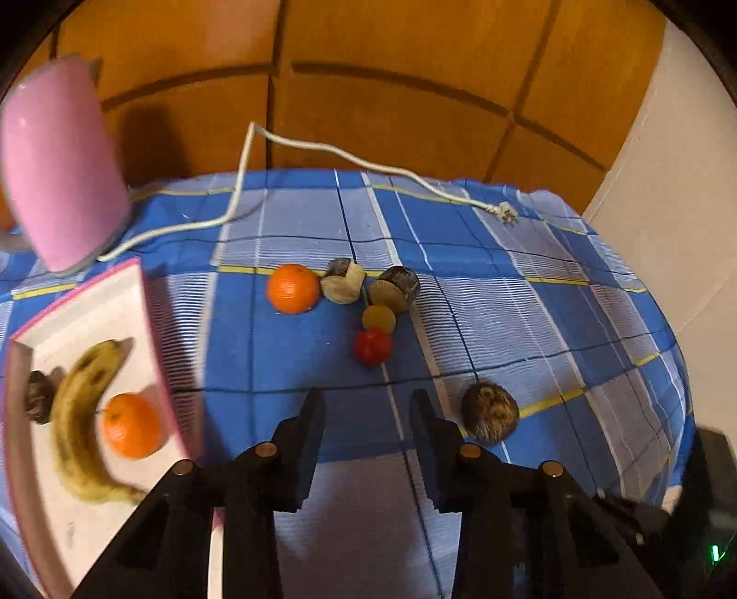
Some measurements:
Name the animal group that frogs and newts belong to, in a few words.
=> amphibians
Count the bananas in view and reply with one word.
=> One
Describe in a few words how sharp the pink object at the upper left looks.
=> slightly blurry
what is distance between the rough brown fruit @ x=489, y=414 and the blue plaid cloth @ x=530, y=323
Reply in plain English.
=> The Euclidean distance from the rough brown fruit @ x=489, y=414 to the blue plaid cloth @ x=530, y=323 measures 145 mm.
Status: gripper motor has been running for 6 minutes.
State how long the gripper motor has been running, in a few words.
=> 6 minutes
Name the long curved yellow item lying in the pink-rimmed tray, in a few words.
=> a spotted banana
